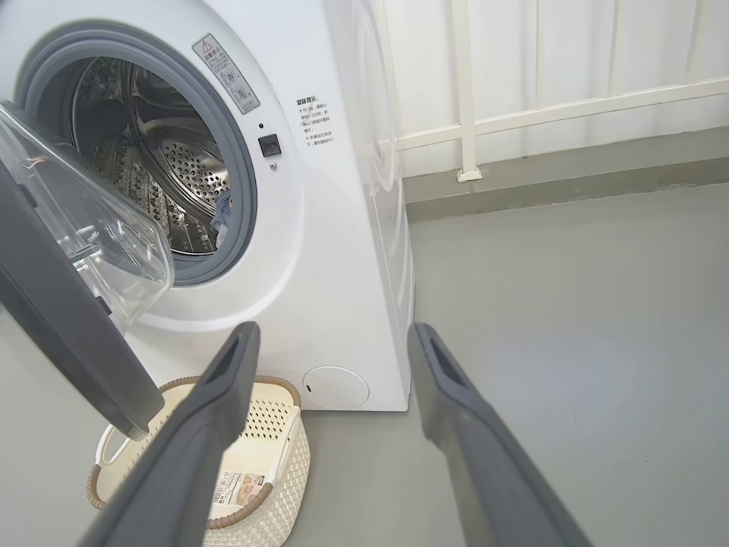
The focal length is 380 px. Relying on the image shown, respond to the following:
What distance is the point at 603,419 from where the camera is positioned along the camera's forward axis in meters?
0.55

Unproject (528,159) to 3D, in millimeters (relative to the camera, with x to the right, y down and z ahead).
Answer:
(519, -364, 1252)

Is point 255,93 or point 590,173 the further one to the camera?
point 590,173

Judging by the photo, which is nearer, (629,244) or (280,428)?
(280,428)

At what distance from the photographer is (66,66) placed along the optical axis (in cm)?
36.3

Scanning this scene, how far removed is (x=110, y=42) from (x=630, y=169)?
1228 mm

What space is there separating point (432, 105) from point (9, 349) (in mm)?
1527

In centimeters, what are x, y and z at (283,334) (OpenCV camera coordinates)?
(-11.6, 8.7, 52.6)

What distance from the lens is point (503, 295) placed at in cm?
82.3

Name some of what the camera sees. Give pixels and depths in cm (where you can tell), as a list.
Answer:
- basket (262, 456)
- white railing (598, 105): 108.6 cm

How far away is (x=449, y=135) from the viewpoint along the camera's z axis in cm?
111.9

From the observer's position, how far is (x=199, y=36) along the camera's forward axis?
340 millimetres

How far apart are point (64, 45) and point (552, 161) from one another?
124.6 centimetres

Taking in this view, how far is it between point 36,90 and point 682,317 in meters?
1.00

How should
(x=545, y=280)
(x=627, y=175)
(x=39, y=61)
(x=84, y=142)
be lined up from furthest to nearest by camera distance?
(x=627, y=175)
(x=545, y=280)
(x=84, y=142)
(x=39, y=61)

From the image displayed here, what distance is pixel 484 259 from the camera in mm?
957

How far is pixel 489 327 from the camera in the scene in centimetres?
74.8

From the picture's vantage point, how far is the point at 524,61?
1.04 metres
